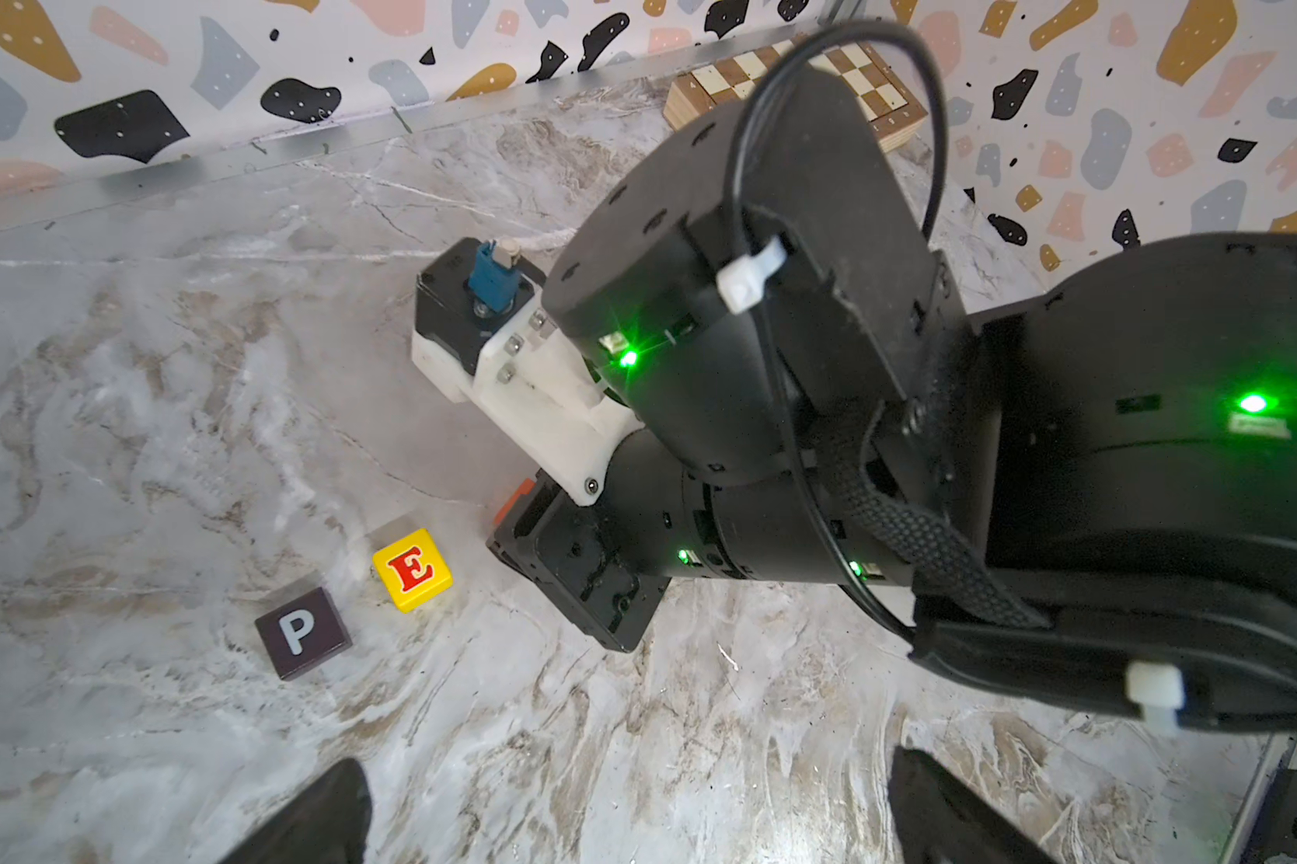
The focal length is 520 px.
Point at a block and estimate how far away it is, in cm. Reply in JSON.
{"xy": [412, 568], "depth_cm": 25.9}
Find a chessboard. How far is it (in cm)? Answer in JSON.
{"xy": [723, 82], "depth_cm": 42.8}
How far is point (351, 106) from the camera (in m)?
0.37
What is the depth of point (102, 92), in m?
0.29
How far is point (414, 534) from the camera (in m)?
0.27
